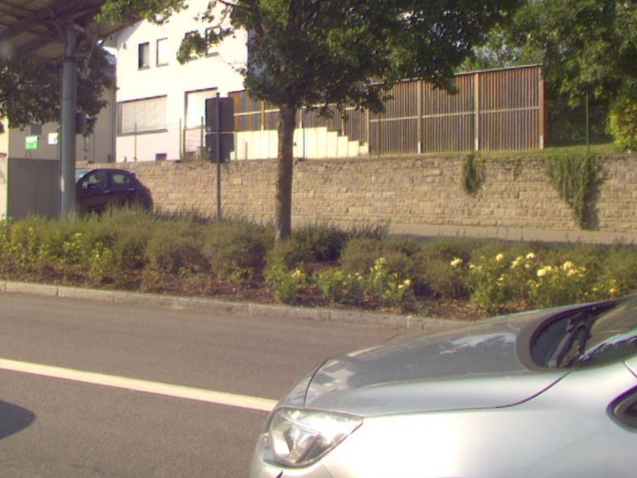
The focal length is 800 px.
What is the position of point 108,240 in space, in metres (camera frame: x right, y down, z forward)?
(-3.11, 0.03, 11.59)

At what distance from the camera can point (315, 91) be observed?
11.7 m

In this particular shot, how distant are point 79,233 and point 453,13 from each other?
625cm

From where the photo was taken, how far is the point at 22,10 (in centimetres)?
1359

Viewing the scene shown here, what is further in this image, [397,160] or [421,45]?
[397,160]

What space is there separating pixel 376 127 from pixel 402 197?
13.3ft

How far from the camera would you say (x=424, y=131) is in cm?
2798

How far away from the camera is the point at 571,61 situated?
75.9ft

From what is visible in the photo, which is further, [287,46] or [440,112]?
[440,112]

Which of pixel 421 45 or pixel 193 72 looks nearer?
pixel 421 45

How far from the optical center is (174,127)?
39898 millimetres

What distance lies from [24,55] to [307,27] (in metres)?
8.07

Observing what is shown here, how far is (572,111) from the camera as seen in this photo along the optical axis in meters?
26.4

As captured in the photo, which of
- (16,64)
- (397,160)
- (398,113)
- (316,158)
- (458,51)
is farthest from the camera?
(316,158)

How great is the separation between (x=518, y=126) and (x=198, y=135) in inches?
693

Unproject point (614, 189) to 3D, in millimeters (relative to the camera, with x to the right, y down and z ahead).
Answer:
(7395, -1259, 21963)

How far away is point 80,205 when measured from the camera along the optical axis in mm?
16630

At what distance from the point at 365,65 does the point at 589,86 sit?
12.9 m

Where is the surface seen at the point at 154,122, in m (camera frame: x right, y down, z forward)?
(-8.57, -5.82, 41.13)

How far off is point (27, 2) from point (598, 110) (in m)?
19.4

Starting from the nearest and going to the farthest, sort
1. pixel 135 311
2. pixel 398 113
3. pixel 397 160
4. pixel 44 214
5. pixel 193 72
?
1. pixel 135 311
2. pixel 44 214
3. pixel 397 160
4. pixel 398 113
5. pixel 193 72

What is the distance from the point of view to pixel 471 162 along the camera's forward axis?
24.5 m

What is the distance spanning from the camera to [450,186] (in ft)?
81.8
